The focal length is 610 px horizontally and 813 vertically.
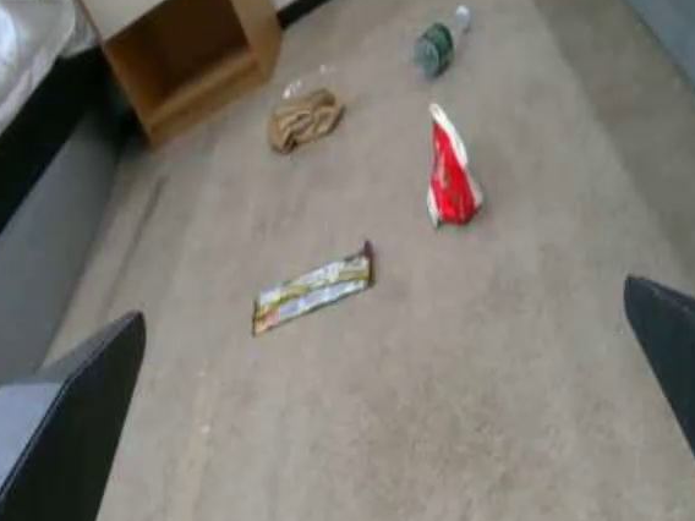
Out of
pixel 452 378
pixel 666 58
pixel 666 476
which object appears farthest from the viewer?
pixel 666 58

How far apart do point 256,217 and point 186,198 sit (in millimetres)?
311

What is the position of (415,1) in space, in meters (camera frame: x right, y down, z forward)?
(0.171, -0.492, 1.524)

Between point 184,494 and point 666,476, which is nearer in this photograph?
point 666,476

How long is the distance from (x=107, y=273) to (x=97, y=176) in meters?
0.370

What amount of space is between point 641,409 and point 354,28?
1.242 m

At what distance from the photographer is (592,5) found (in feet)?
3.512

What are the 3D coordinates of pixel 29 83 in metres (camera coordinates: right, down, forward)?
(-0.739, -0.309, 1.386)

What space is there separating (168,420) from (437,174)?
48.2cm

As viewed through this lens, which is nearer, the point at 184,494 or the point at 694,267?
the point at 694,267

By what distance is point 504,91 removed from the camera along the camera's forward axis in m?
1.037

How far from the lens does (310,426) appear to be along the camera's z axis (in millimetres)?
748

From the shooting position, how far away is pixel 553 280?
70.5 centimetres

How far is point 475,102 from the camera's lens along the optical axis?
1.062 meters

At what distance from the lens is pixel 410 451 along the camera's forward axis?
25.62 inches

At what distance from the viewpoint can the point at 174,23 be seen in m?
1.881

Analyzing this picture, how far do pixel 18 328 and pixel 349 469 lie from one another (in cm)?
85.6

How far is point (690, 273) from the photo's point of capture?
621 millimetres

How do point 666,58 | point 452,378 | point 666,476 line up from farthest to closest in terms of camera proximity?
point 666,58 → point 452,378 → point 666,476

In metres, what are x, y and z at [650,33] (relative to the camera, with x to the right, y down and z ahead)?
(0.465, -0.262, 0.927)

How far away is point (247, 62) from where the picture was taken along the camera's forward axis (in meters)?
1.688

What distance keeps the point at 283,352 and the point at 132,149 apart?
1.250 meters

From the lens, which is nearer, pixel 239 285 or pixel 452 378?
pixel 452 378
